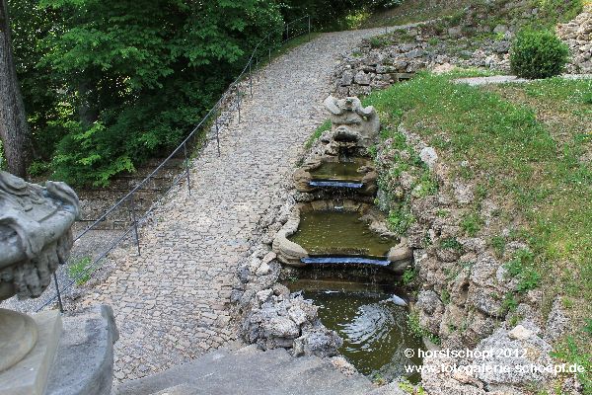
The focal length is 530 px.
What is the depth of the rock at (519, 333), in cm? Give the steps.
Opposite edges: (509, 331), (532, 334)
Actual span: about 23.8 cm
Span in pixels = sqrt((532 - 509)^2 + (334 - 331)^2) = 23 px
Depth = focal length * actual span / span in pixels = 530 * 23.8 / 23 = 548.4 cm
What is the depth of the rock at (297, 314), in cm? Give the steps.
Opposite edges: (289, 308), (305, 323)
Actual span: about 29.3 cm
Span in pixels = sqrt((305 - 289)^2 + (323 - 308)^2) = 22 px
Depth = focal length * actual span / span in pixels = 530 * 29.3 / 22 = 705.9 cm
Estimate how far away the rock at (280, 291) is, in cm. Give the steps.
Opposite edges: (272, 287), (290, 294)
Actual span: about 30.4 cm
Span in pixels = sqrt((290 - 272)^2 + (294 - 287)^2) = 19 px
Depth = focal length * actual span / span in pixels = 530 * 30.4 / 19 = 848.0 cm
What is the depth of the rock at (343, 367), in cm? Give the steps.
Opposite edges: (332, 356), (355, 374)
Actual span: about 35.7 cm
Span in pixels = sqrt((355 - 332)^2 + (374 - 356)^2) = 29 px
Depth = focal length * actual span / span in pixels = 530 * 35.7 / 29 = 652.4 cm
